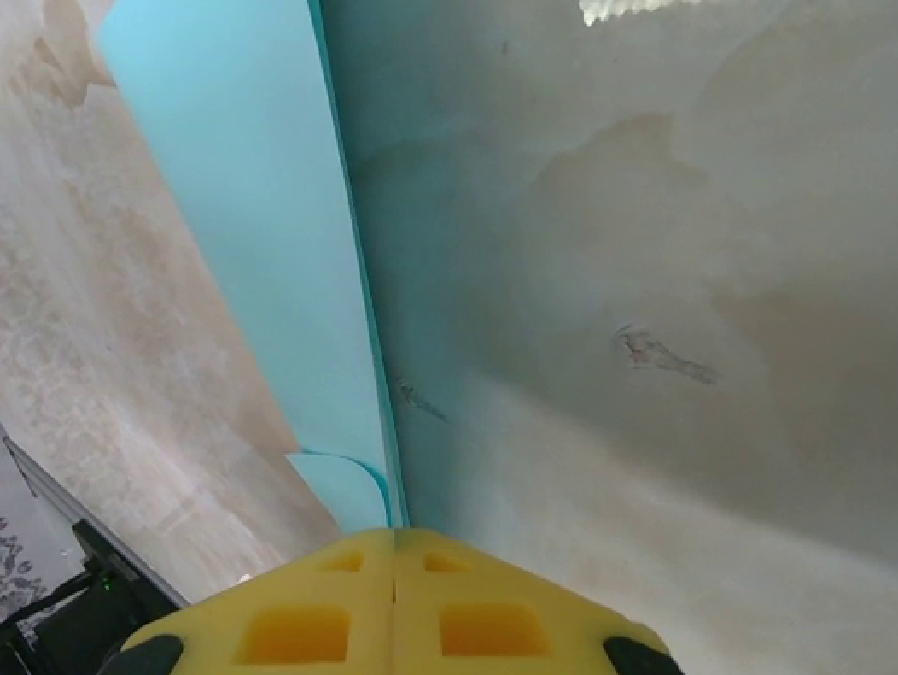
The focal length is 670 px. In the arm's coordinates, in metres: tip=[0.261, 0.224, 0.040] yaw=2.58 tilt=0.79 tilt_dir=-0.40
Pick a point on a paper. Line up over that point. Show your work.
Paper: at (209, 40)
Where the gripper would land: (528, 447)
Error right in the image ≈ -0.068 m
Error up in the image ≈ 0.056 m
Image right, in the arm's axes = (cos(yaw), sin(yaw)) = (cos(2.58), sin(2.58)) = (-0.846, 0.533)
Image up, in the arm's axes = (-sin(yaw), cos(yaw)) = (-0.533, -0.846)
Move = error right · image right + error up · image up = -0.068 · (-0.846, 0.533) + 0.056 · (-0.533, -0.846) = (0.028, -0.084) m
New position = tip + move = (0.261, 0.224) + (0.028, -0.084) = (0.289, 0.140) m
Distance to move = √(0.028² + (-0.084)²) = 0.089 m
Lined up already (within 0.02 m)? 0.089 ≥ 0.02, so no
